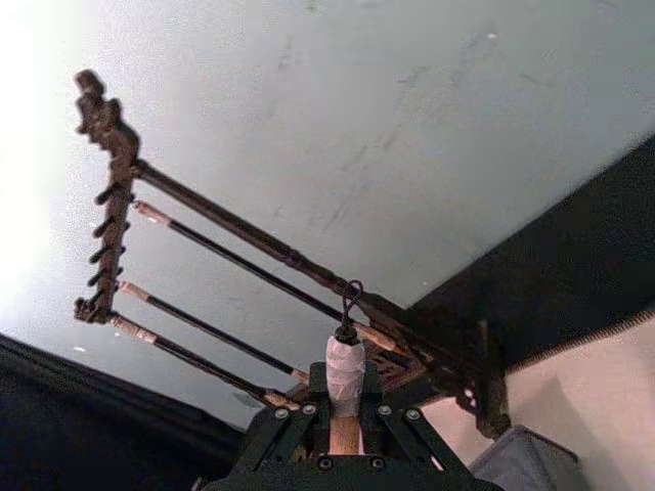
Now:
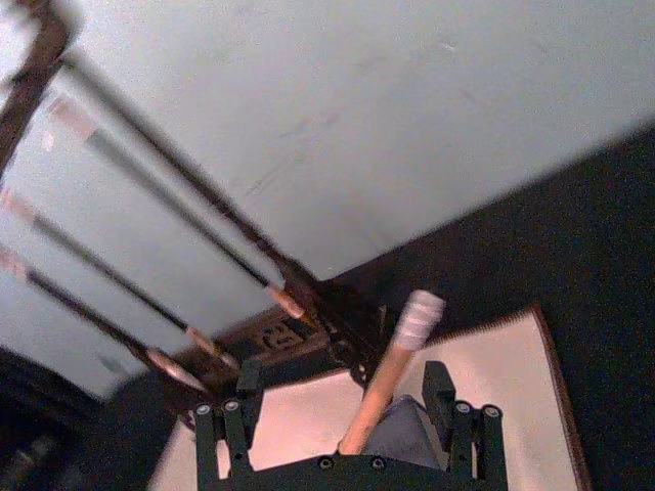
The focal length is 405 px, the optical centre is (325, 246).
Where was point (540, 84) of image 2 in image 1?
[613, 40]
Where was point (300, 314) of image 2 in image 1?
[391, 347]
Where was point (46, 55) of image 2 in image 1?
[122, 170]
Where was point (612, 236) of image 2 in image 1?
out of view
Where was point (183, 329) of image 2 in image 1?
[289, 372]
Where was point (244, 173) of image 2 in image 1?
[318, 210]
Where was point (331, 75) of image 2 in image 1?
[375, 99]
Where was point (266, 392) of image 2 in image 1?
hidden
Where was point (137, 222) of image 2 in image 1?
[237, 273]
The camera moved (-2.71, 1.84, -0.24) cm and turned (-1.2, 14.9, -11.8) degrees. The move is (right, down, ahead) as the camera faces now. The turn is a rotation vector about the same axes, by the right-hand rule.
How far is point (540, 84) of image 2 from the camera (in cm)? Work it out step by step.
Match in image 1: (613, 40)
Lens distortion: small
With the camera's turn undone = (613, 40) rotated by (1.2, -14.9, 11.8) degrees = (509, 104)
Parallax in x = 509 - 540 = -31 px
Pixels from centre = 509 - 325 = 184 px
Depth = (focal length * move right - pixels from centre * move ahead) / parallax = (405 * (-2.71) - 184 * (-0.24)) / (-31) = (-1097.55 - (-44.16)) / (-31) = -1053.39 / (-31) = 34.0 cm
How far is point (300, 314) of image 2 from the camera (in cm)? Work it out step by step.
Match in image 1: (391, 347)
Lens distortion: small
With the camera's turn undone = (391, 347) rotated by (1.2, -14.9, 11.8) degrees = (265, 338)
Parallax in x = 265 - 300 = -35 px
Pixels from centre = 265 - 325 = -60 px
Depth = (focal length * move right - pixels from centre * move ahead) / parallax = (405 * (-2.71) - (-60) * (-0.24)) / (-35) = (-1097.55 - 14.4) / (-35) = -1111.95 / (-35) = 31.8 cm
